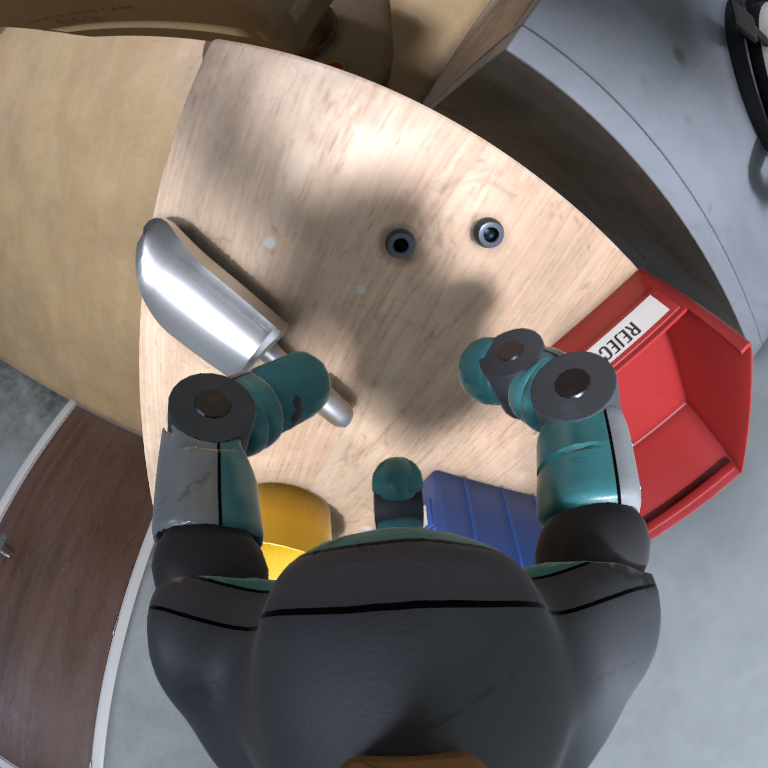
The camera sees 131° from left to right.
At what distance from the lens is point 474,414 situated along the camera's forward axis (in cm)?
30.5

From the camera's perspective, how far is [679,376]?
27.6 cm

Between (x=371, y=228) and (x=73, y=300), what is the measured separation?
1698 millimetres

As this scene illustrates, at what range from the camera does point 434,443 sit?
12.91 inches

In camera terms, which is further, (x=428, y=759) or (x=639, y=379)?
(x=639, y=379)

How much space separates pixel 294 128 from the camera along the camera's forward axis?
0.524 ft

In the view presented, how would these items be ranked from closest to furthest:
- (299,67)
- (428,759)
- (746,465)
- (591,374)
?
(428,759)
(591,374)
(299,67)
(746,465)

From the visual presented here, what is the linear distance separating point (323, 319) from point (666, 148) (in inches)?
11.43

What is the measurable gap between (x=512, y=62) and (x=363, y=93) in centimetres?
9.4

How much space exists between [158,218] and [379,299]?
0.553 ft

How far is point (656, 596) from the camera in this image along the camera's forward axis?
0.037 meters

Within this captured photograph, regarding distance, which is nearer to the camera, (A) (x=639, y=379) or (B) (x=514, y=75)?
(B) (x=514, y=75)

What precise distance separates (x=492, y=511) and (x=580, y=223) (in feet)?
0.962

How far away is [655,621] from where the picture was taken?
0.109 feet

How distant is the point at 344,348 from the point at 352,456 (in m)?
0.128

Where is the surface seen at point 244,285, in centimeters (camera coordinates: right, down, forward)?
(-10.2, -7.2, 22.4)

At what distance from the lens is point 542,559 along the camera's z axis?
0.176 ft

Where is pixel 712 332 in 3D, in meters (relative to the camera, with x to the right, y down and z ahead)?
(0.227, -0.036, 0.152)

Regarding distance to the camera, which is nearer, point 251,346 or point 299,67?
point 299,67

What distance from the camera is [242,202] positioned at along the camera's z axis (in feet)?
0.613

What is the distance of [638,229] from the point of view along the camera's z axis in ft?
0.900

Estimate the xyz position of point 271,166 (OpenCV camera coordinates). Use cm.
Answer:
(-7.1, -13.7, 17.4)

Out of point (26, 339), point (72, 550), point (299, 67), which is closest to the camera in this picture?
point (299, 67)
